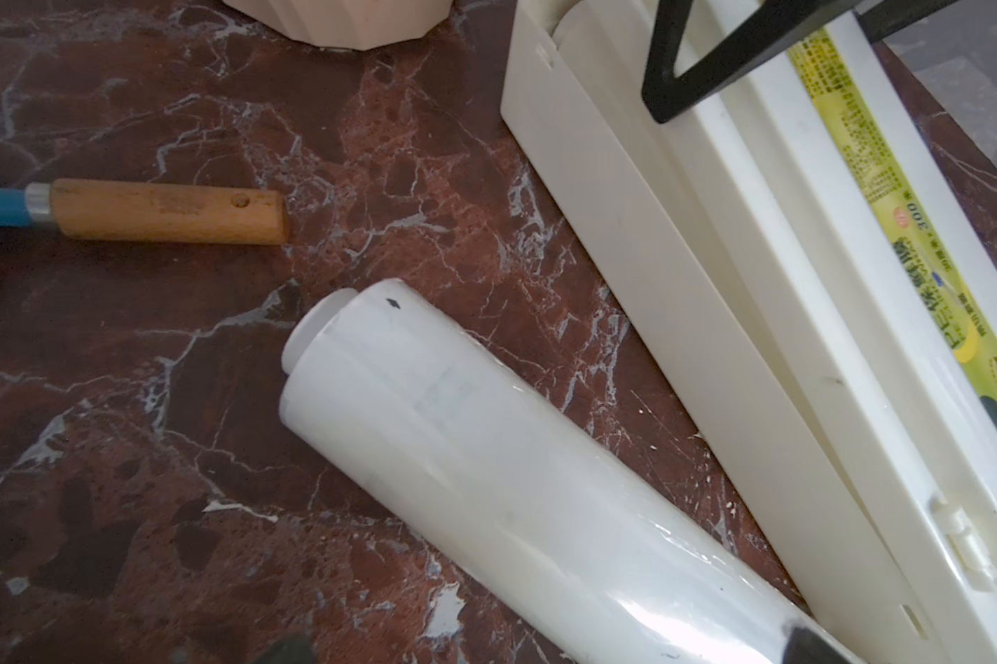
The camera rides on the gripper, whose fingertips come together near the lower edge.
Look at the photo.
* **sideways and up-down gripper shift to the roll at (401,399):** 48 mm to the left, then 15 mm up
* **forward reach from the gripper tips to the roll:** 76 mm
